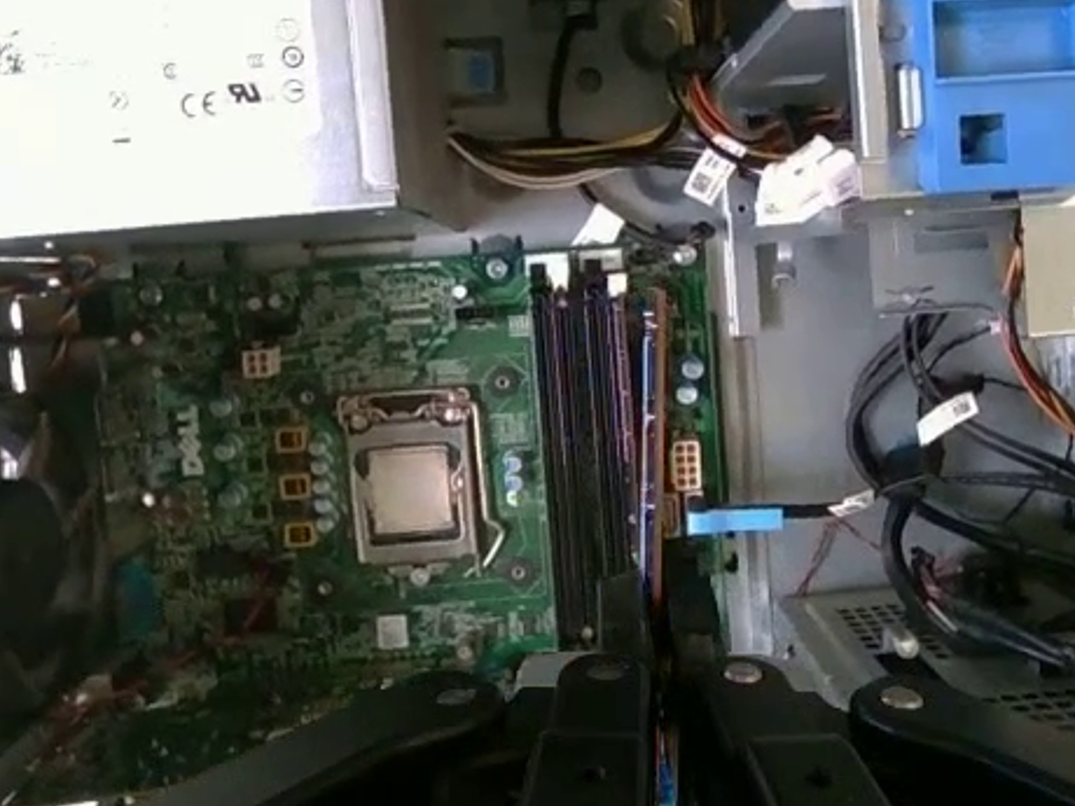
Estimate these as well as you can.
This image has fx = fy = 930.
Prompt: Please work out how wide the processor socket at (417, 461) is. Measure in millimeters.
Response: 50

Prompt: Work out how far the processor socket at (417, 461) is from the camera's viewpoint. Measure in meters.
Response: 0.353

